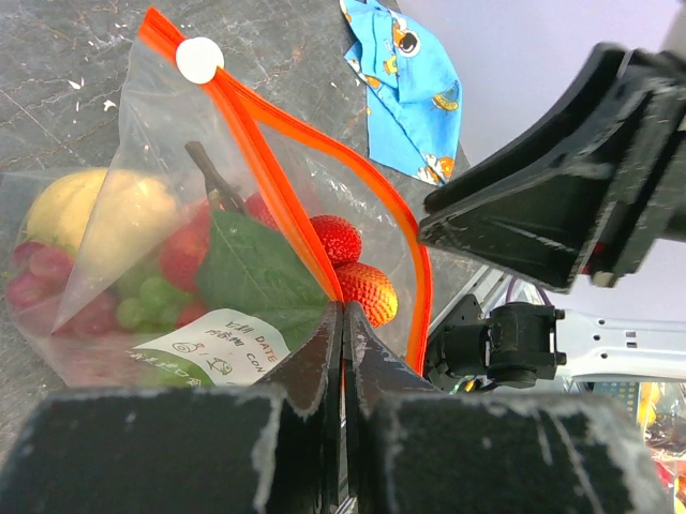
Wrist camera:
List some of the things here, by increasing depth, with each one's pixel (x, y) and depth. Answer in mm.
- blue patterned cloth: [414, 102]; 605 mm
- yellow toy fruit: [646, 416]; 726 mm

